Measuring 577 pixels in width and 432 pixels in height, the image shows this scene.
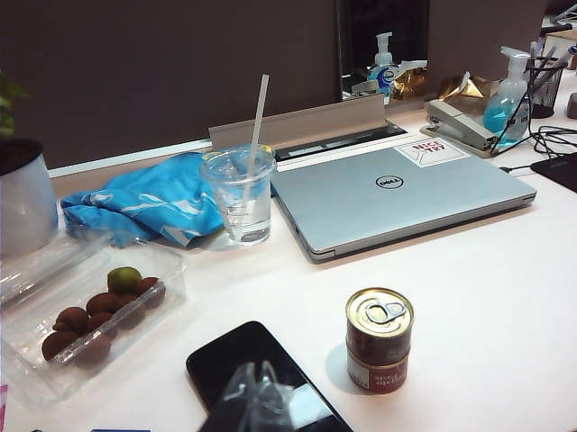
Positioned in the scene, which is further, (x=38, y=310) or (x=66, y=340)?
(x=38, y=310)

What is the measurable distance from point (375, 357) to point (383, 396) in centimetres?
4.7

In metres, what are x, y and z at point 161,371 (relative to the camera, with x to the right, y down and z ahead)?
(-0.124, 0.143, 0.380)

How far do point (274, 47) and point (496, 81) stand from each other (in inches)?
20.48

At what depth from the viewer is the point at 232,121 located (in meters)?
0.808

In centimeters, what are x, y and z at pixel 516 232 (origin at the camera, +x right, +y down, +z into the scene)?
(27.3, 1.9, 51.2)

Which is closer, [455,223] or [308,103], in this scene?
[455,223]

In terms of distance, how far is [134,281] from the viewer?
0.453 meters

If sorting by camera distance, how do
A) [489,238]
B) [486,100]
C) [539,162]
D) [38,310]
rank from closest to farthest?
[38,310] → [489,238] → [539,162] → [486,100]

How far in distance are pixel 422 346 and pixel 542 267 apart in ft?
0.607

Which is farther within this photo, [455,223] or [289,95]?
[289,95]

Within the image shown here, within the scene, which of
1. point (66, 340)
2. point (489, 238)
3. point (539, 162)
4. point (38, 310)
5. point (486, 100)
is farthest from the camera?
point (486, 100)

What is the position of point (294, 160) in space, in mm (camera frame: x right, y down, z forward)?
(-3, -102, 735)

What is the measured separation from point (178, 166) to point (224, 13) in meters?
0.275

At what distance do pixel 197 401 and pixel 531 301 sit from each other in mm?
336

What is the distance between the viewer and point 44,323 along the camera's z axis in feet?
1.462

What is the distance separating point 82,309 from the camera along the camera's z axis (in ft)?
1.402

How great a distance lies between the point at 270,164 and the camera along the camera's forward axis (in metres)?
0.490

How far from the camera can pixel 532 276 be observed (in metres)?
0.445

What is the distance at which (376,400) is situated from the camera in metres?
0.339

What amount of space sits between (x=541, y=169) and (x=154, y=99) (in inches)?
25.91

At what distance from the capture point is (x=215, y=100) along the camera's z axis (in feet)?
2.554

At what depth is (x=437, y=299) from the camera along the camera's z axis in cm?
42.8
